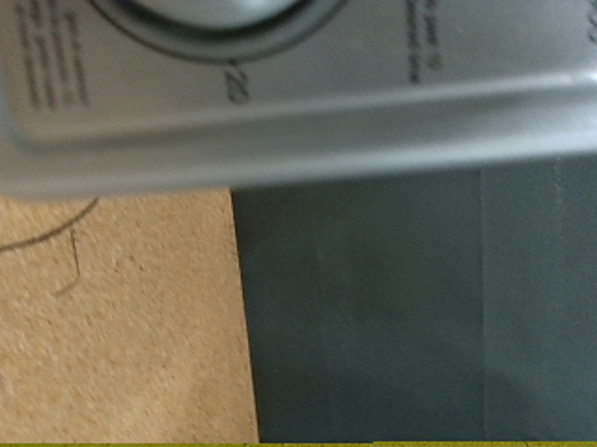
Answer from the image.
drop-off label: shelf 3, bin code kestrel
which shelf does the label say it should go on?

shelf 3

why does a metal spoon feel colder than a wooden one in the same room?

metal conducts heat away from your hand faster than wood does.

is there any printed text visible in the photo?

yes, there is

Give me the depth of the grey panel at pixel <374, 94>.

75 mm

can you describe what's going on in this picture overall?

a silver appliance front with part of a round dial and some small blurry print fills the top of the view. below it there's a tan speckled surface on the left and a dark grey-green flat area on the right. a thin dark curved strand shows up near the left edge.

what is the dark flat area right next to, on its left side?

a tan speckled surface

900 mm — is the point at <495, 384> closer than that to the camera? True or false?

True

